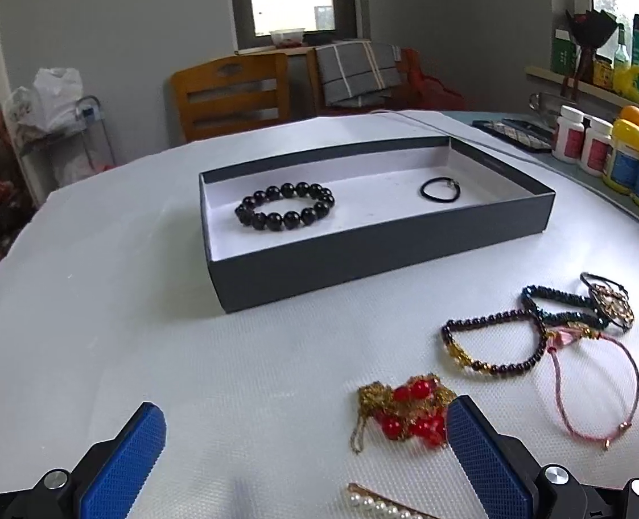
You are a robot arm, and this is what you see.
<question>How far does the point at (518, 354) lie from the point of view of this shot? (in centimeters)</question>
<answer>That's 17.6 centimeters.</answer>
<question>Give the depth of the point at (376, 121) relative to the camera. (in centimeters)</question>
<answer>Estimated at 61.0 centimeters.</answer>
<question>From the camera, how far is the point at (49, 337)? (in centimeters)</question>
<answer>It's roughly 20.8 centimeters from the lens.</answer>
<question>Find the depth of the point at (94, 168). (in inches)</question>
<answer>Approximately 38.6 inches.</answer>
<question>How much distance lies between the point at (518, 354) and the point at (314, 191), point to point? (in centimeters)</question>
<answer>Around 23.1 centimeters.</answer>
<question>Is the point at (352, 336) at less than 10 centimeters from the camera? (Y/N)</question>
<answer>N</answer>
